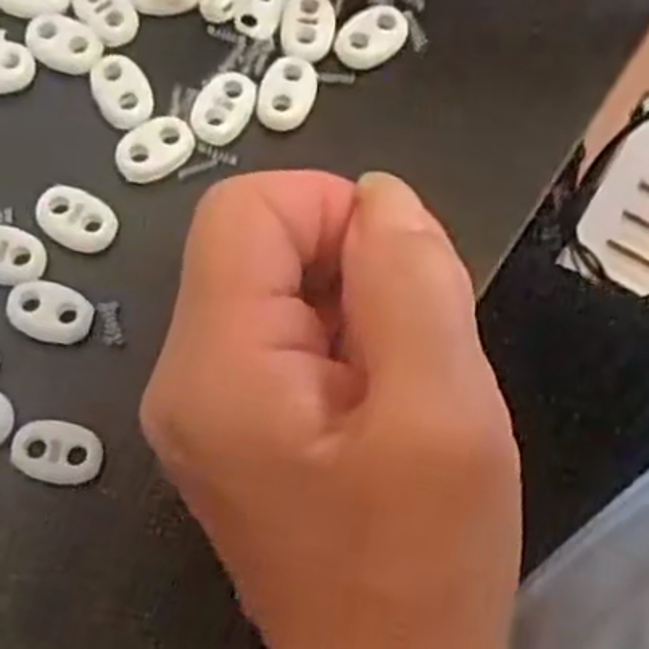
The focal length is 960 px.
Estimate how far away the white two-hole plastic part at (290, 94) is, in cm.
26.9
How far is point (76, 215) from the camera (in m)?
0.255
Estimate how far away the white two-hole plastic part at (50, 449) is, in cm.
23.9
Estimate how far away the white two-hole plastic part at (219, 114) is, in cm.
26.7
